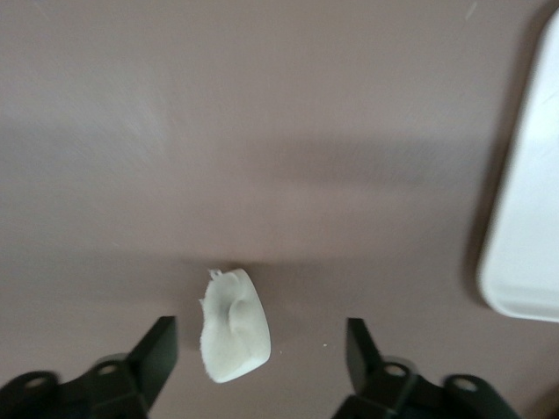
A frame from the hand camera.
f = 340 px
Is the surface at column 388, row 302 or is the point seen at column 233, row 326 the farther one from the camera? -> surface at column 388, row 302
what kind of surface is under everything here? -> a smooth, greyish-beige surface
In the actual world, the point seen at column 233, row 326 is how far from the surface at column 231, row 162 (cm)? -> 10.5
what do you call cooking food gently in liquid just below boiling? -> simmering
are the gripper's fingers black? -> yes, they're black
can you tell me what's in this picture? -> a small, soft-looking white object sits on a smooth greyish surface between two black gripper fingers, with part of a white rounded-corner item at the right edge.
